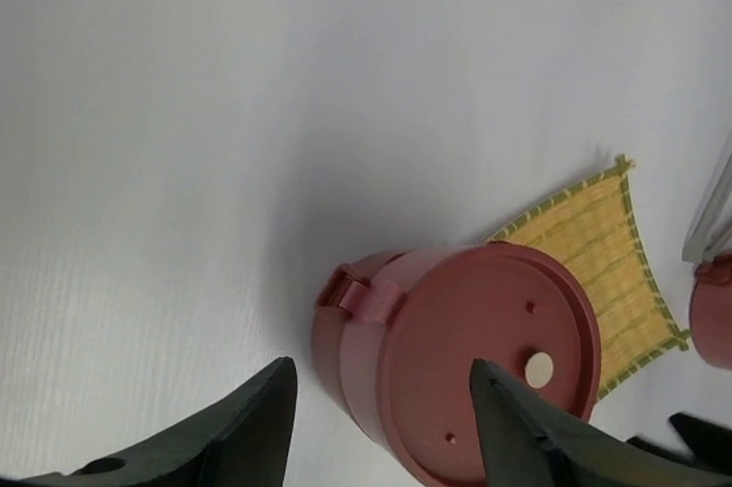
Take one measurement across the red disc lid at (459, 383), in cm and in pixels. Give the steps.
Physical size ≈ 14.2 cm
Edge pixels: (389, 441), (579, 285)
Size in the image = √((579 - 389)² + (441 - 285)²) = 246 px
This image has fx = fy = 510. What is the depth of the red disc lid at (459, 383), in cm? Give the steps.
Depth = focal length × physical size / size in the image = 510 × 14.2 / 246 = 29.4 cm
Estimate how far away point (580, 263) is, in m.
0.50
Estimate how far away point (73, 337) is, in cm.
34.1
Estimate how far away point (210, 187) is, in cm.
36.6
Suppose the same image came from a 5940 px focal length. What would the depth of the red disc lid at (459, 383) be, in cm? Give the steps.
Depth = focal length × physical size / size in the image = 5940 × 14.2 / 246 = 342.9 cm
